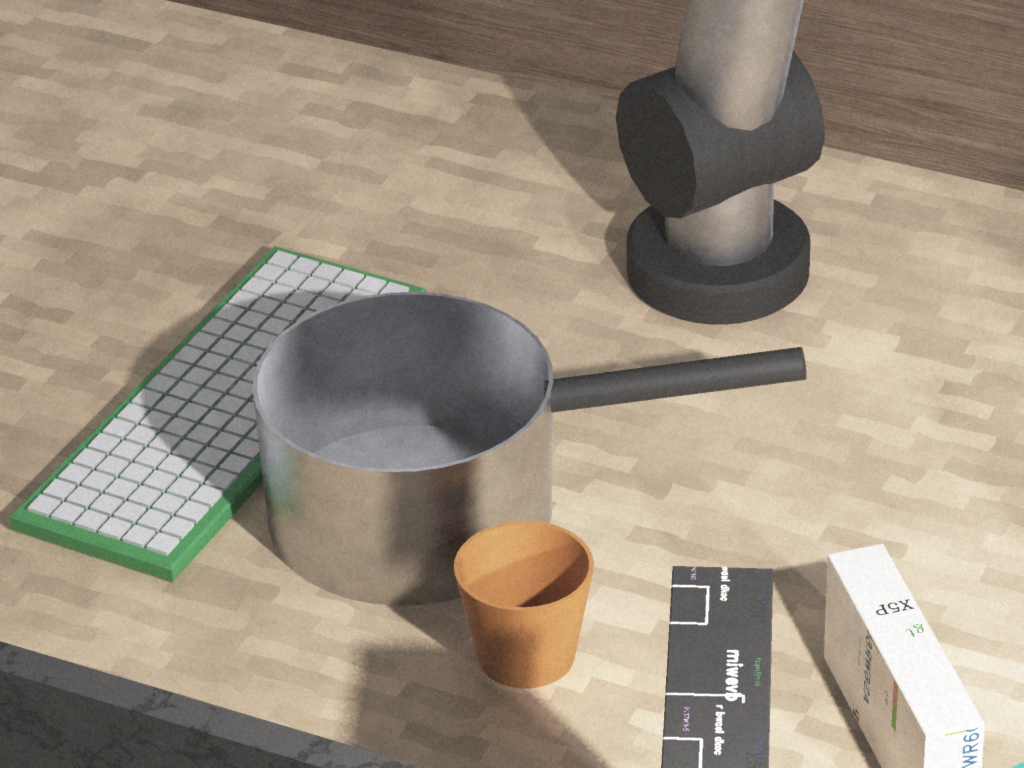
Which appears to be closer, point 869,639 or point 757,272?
point 869,639

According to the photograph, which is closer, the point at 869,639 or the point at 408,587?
the point at 869,639

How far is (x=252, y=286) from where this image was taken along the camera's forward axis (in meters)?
2.649

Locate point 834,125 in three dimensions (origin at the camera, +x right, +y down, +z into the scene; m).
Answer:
(0.377, -0.302, 4.201)

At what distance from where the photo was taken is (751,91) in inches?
99.26

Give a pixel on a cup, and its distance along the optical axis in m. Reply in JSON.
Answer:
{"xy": [524, 599], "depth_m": 2.350}

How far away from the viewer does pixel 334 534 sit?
2.357m

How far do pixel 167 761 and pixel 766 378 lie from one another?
25.80 inches

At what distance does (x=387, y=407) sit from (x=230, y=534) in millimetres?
154

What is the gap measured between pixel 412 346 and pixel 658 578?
24.7cm

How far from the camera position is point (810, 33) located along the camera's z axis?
14.326 feet

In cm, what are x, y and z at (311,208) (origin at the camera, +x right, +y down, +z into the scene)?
(-15.4, -13.5, 276.0)

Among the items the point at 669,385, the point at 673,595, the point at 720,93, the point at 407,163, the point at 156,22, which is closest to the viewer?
the point at 673,595

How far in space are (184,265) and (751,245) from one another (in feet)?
1.406

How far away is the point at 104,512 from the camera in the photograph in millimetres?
2442

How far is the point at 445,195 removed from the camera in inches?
109.05

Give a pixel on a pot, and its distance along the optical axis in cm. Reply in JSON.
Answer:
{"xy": [427, 413], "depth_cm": 252.4}

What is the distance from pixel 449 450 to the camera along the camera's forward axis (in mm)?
2507

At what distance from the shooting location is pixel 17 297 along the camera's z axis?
267.4cm
